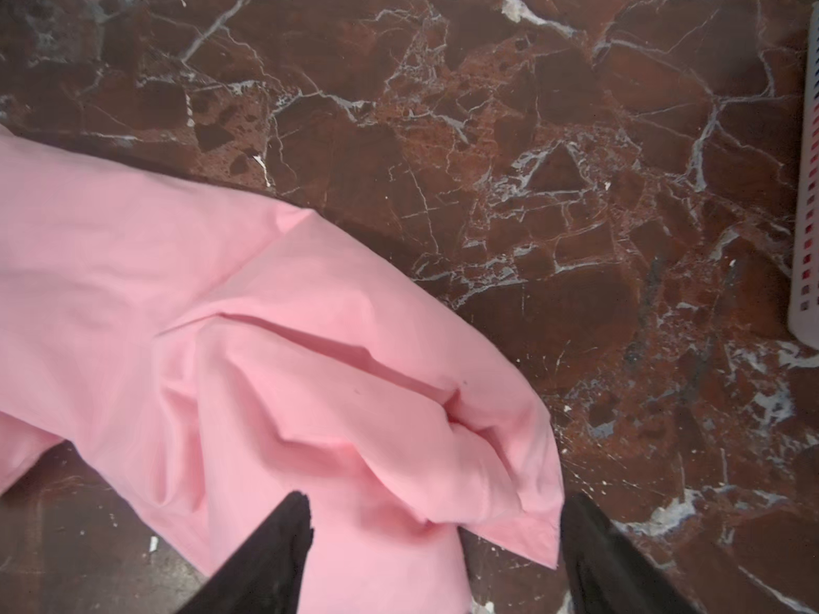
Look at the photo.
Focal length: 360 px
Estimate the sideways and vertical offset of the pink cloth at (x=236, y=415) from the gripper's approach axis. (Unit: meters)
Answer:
0.092 to the left, 0.033 down
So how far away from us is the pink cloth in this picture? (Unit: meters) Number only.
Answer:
0.171
